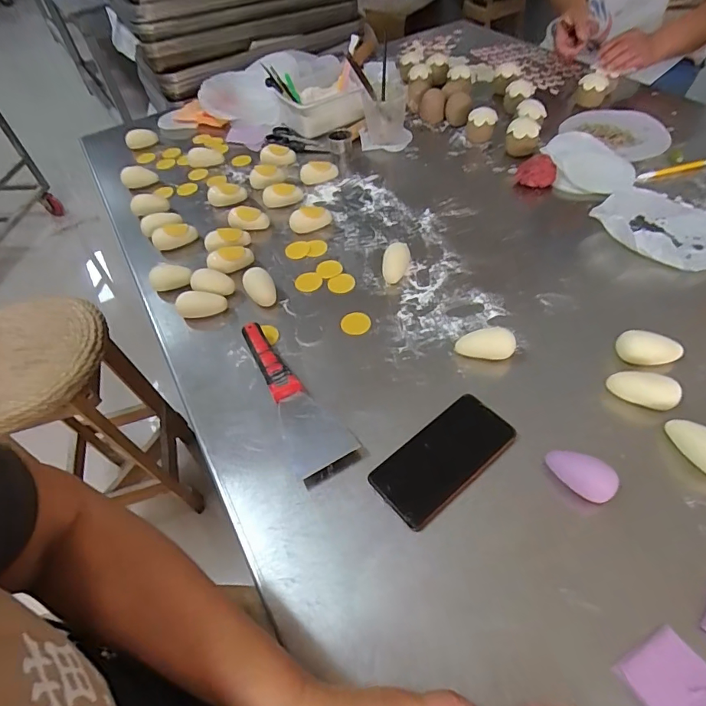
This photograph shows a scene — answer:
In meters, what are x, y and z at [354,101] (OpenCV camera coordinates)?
(0.002, -0.536, 0.966)

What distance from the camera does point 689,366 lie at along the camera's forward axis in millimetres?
546

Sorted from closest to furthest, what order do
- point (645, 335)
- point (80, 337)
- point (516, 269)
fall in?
point (645, 335) < point (516, 269) < point (80, 337)

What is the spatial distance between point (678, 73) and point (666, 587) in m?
1.326

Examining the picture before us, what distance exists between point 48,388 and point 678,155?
119.3 centimetres

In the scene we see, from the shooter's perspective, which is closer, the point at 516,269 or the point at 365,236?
the point at 516,269

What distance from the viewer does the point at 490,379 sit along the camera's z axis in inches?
21.82

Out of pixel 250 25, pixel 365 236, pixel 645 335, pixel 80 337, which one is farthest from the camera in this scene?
pixel 250 25

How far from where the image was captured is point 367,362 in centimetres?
58.2

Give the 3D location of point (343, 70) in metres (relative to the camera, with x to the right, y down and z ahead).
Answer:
(-0.022, -0.648, 1.040)

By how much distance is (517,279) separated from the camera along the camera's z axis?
65.7 centimetres

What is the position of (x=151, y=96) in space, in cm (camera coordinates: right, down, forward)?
(-61.5, -78.3, 138.8)

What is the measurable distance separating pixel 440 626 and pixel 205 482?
3.630ft

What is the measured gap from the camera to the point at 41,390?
77.8 cm

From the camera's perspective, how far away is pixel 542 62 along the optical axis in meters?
1.123

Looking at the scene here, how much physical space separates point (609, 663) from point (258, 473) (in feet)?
1.180

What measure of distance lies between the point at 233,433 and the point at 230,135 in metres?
0.798

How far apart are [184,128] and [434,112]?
24.06 inches

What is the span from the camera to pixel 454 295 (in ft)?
2.140

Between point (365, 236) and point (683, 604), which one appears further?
point (365, 236)

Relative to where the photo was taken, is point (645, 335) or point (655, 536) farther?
point (645, 335)

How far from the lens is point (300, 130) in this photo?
101.9 centimetres

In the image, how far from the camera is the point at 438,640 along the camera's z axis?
1.279 ft
